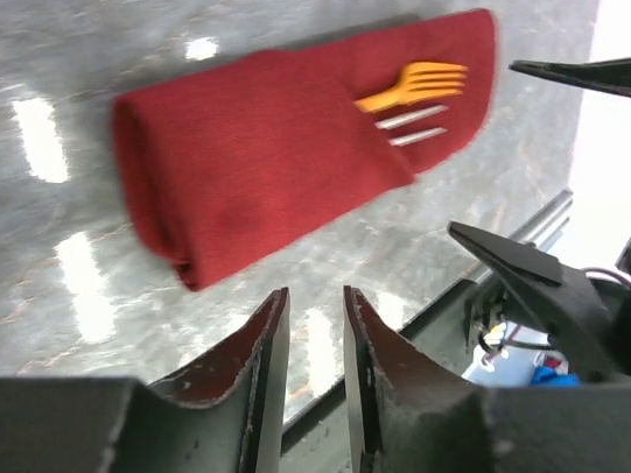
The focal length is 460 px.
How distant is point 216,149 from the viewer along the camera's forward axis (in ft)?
0.562

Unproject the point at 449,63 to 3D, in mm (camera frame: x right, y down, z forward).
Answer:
(80, -104, 272)

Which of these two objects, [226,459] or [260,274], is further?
[260,274]

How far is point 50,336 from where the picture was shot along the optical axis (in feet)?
0.551

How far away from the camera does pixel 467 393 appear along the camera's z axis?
2.70 inches

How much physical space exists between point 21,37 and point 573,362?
237 millimetres

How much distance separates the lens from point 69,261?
167 millimetres

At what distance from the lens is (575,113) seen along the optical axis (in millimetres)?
648

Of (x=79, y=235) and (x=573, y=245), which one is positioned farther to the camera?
(x=573, y=245)

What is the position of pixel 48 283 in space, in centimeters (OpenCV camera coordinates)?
(-9.6, 1.7, 16.3)

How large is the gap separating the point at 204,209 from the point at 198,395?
0.114 meters

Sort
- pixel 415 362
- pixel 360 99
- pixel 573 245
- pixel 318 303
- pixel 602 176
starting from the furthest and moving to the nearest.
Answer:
pixel 573 245 > pixel 602 176 > pixel 318 303 > pixel 360 99 > pixel 415 362

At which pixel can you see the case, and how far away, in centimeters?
[256, 170], 18.8 centimeters

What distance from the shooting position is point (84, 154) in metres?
0.162

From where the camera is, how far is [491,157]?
0.446 m

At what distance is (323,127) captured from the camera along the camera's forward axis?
0.206m

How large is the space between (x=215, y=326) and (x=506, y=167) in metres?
0.380

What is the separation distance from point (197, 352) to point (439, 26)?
0.723 ft
